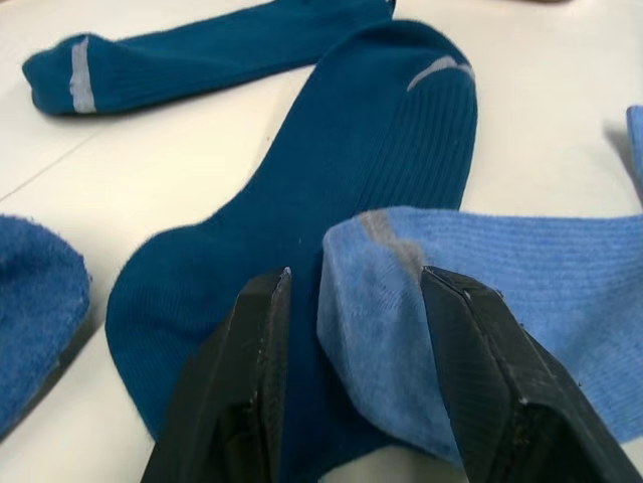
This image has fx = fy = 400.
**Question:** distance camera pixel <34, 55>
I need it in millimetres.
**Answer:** approximately 193 millimetres

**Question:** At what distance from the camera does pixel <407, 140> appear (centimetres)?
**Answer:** approximately 16.3 centimetres

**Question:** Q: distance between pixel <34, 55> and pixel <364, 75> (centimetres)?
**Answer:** approximately 16.0 centimetres

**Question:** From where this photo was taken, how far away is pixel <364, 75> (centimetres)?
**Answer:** approximately 18.6 centimetres

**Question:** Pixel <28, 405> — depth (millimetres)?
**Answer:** approximately 104 millimetres

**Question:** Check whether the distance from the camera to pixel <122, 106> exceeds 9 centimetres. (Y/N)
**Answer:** Y

